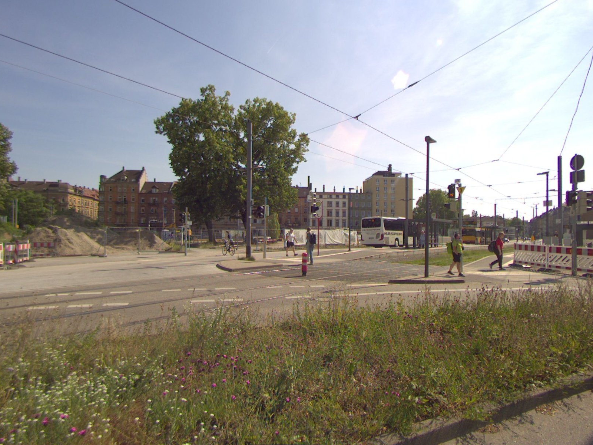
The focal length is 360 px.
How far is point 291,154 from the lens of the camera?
58.2 meters

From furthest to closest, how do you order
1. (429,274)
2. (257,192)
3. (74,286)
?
1. (257,192)
2. (429,274)
3. (74,286)

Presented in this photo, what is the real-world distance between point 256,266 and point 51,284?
25.5 feet

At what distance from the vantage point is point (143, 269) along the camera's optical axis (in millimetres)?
14594

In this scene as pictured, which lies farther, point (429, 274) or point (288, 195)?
point (288, 195)

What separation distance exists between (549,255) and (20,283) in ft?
76.3

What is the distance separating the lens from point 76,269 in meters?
14.4

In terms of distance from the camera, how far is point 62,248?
1087 inches

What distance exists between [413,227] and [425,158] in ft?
81.7

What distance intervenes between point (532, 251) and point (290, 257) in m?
12.6

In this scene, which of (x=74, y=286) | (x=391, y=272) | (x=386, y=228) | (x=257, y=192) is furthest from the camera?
(x=257, y=192)

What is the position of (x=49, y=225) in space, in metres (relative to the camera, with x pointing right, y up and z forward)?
(-20.64, -0.21, 30.09)

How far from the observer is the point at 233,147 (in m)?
48.5

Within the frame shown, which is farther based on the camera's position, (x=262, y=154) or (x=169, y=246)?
(x=262, y=154)

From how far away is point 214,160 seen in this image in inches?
1766

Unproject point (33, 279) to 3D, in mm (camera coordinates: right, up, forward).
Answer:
(-8175, -1704, 11159)

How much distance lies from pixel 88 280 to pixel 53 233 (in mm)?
22209

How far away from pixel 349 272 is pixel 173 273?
646 centimetres

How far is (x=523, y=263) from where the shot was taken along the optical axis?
17319mm

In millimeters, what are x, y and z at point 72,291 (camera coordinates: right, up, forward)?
(-5427, -1606, 8726)

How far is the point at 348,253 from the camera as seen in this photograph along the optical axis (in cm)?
2333

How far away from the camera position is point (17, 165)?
3867 cm

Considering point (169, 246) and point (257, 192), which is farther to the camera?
point (257, 192)
